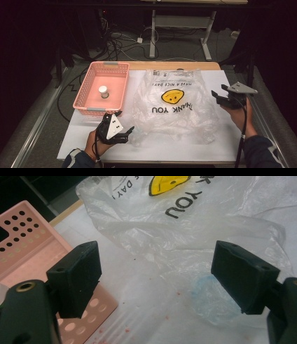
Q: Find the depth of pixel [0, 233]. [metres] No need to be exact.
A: I'd say 1.44 metres.
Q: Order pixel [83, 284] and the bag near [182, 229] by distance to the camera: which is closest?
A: Pixel [83, 284] is nearer the lens.
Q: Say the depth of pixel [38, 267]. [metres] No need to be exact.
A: It's about 0.29 metres away.
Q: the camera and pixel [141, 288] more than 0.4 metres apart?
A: No.
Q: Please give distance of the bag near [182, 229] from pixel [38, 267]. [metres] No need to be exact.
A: I'd say 0.28 metres.
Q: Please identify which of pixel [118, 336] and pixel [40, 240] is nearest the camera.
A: Pixel [118, 336].
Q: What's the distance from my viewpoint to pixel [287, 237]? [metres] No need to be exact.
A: I'd say 0.17 metres.
